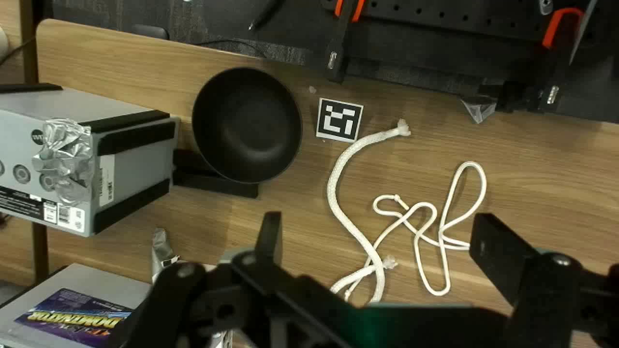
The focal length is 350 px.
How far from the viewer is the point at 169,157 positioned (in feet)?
2.00

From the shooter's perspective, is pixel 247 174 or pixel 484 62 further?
pixel 247 174

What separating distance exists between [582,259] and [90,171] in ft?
2.36

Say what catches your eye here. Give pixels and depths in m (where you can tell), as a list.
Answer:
- thin rope (441, 237)
- black bowl (246, 123): 0.582 m
- printed card (339, 120): 0.544 m

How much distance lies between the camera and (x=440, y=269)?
60.6 centimetres

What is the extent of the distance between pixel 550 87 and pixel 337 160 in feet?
0.98

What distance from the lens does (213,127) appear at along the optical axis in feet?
1.87

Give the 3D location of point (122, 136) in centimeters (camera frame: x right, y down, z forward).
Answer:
(-24.7, -5.2, 46.5)

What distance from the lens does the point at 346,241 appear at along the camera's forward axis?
62.3cm

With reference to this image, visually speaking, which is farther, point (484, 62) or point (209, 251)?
point (209, 251)

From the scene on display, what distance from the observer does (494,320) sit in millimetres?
91

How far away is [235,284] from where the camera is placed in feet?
0.36

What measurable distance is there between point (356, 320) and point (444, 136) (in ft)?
1.66

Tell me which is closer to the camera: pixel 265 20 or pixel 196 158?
pixel 265 20

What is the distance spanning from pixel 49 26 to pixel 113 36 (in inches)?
4.77

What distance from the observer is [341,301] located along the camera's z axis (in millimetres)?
89

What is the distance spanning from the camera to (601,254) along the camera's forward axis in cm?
55.0

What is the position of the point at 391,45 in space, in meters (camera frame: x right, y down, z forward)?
(0.095, -0.153, 0.416)
